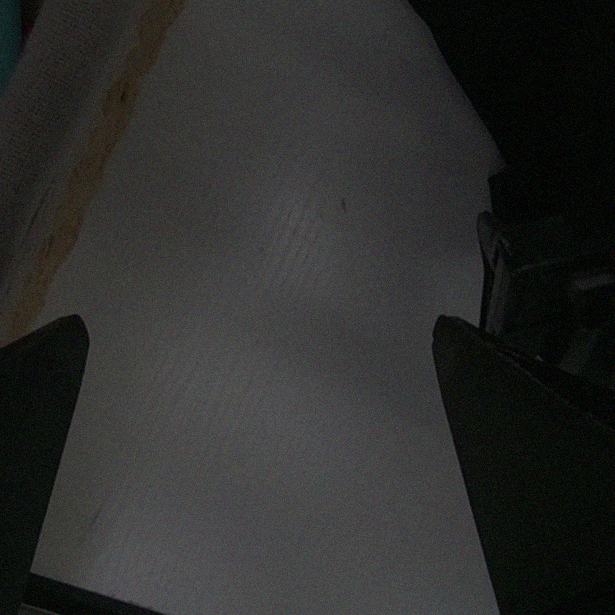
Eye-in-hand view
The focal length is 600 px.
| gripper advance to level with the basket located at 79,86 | 2.5 centimetres |
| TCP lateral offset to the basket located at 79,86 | Left: 3.7 centimetres |
